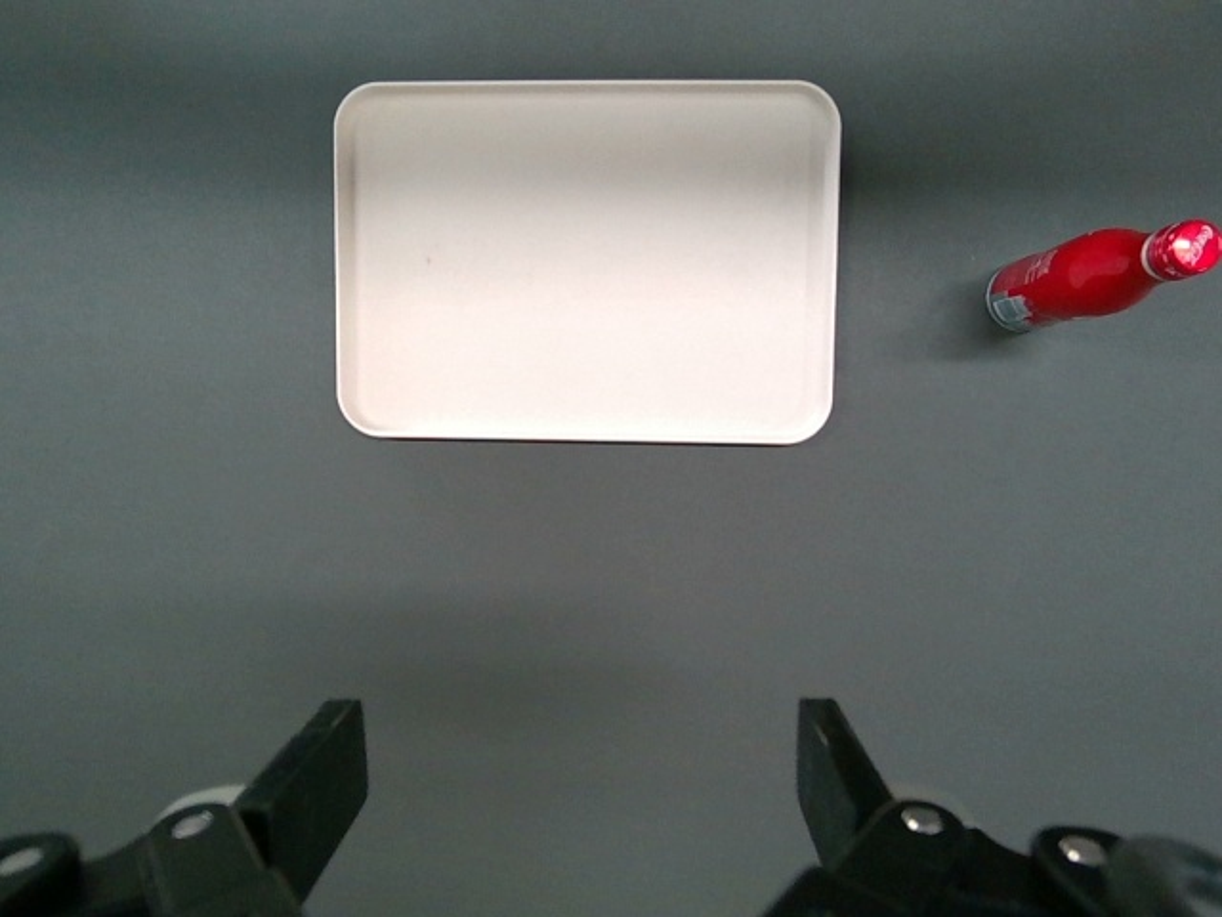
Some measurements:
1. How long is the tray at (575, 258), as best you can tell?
Roughly 378 mm.
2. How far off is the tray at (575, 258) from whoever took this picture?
555 mm.
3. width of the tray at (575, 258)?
Approximately 267 mm.
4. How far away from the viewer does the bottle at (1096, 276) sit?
It's 421 mm away.
